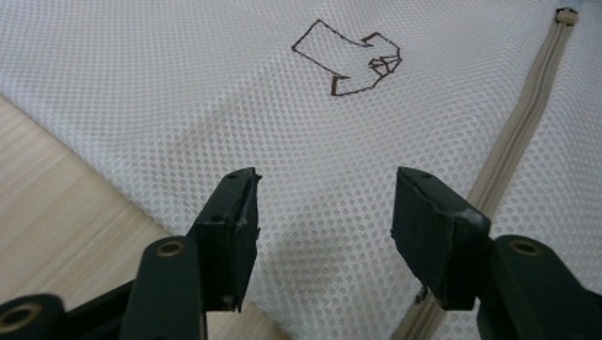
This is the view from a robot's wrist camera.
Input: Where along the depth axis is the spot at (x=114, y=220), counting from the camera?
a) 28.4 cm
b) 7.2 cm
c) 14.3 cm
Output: c
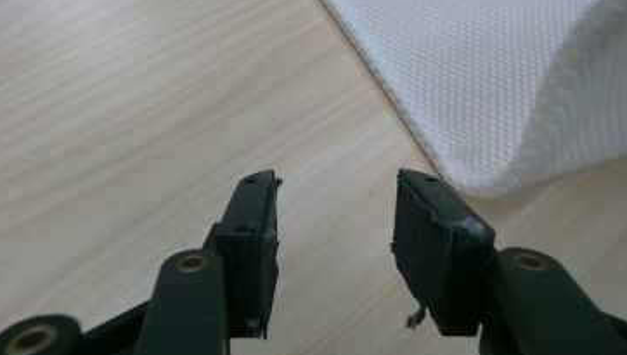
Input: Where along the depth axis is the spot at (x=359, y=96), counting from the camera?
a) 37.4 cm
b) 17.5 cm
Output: b
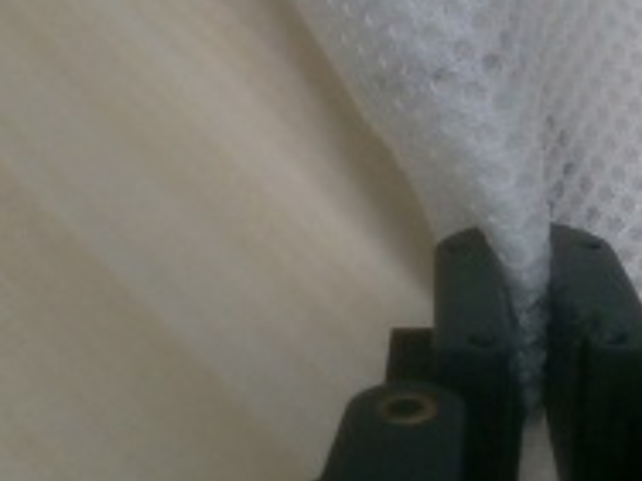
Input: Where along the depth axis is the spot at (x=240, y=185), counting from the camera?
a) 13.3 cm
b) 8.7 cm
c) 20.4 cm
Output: a
